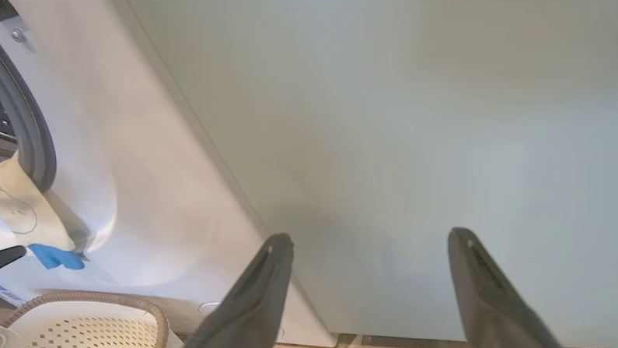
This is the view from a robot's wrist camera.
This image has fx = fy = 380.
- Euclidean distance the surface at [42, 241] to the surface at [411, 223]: 409 mm
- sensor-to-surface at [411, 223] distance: 277 mm
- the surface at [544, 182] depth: 215 mm
